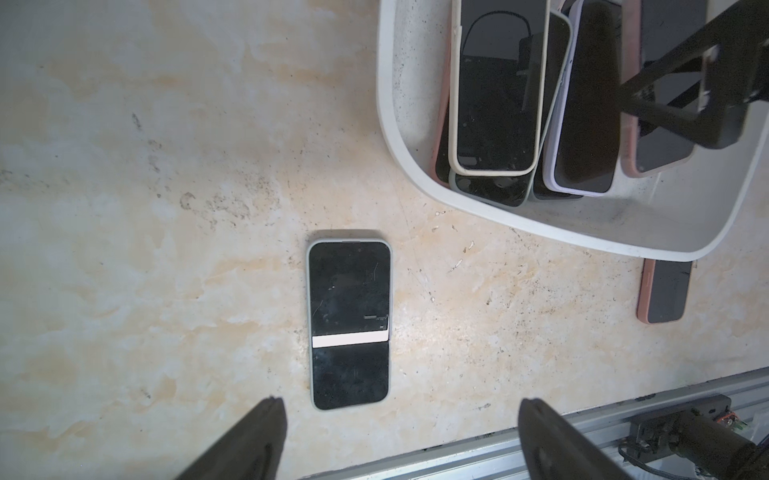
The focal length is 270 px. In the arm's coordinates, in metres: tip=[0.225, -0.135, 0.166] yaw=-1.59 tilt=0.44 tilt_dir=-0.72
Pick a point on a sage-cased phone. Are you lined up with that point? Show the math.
Sage-cased phone: pixel (350, 321)
Spot straight below the gripper: (344, 290)
Gap right in the picture ≈ 0.005 m
Gap up in the picture ≈ -0.027 m
Picture right, in the arm's axes = (cos(yaw), sin(yaw)) = (cos(-1.59), sin(-1.59)) = (-0.019, -1.000)
Picture up, in the arm's axes = (-sin(yaw), cos(yaw)) = (1.000, -0.019)
Move = gap right × picture right + gap up × picture up = 0.005 × (-0.019, -1.000) + (-0.027) × (1.000, -0.019) = (-0.027, -0.004) m
Target = tip + move = (0.225, -0.135) + (-0.027, -0.004) = (0.198, -0.139) m
Length of the move = √((-0.027)² + (-0.004)²) = 0.027 m
Lined up (within 0.02 m)? 0.027 ≥ 0.02, so no
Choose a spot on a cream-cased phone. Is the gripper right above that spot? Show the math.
Cream-cased phone: pixel (498, 90)
Spot straight below the gripper: (344, 290)
Gap right in the picture ≈ 0.113 m
Gap up in the picture ≈ 0.146 m
Picture right, in the arm's axes = (cos(yaw), sin(yaw)) = (cos(-1.59), sin(-1.59)) = (-0.019, -1.000)
Picture up, in the arm's axes = (-sin(yaw), cos(yaw)) = (1.000, -0.019)
Move = gap right × picture right + gap up × picture up = 0.113 × (-0.019, -1.000) + 0.146 × (1.000, -0.019) = (0.144, -0.116) m
Target = tip + move = (0.225, -0.135) + (0.144, -0.116) = (0.369, -0.251) m
Length of the move = √(0.144² + (-0.116)²) = 0.185 m
Lined up (within 0.02 m)? 0.185 ≥ 0.02, so no
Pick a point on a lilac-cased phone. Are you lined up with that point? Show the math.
Lilac-cased phone: pixel (582, 103)
Spot straight below the gripper: (344, 290)
Gap right in the picture ≈ 0.195 m
Gap up in the picture ≈ 0.146 m
Picture right, in the arm's axes = (cos(yaw), sin(yaw)) = (cos(-1.59), sin(-1.59)) = (-0.019, -1.000)
Picture up, in the arm's axes = (-sin(yaw), cos(yaw)) = (1.000, -0.019)
Move = gap right × picture right + gap up × picture up = 0.195 × (-0.019, -1.000) + 0.146 × (1.000, -0.019) = (0.142, -0.198) m
Target = tip + move = (0.225, -0.135) + (0.142, -0.198) = (0.367, -0.333) m
Length of the move = √(0.142² + (-0.198)²) = 0.244 m
Lined up (within 0.02 m)? 0.244 ≥ 0.02, so no
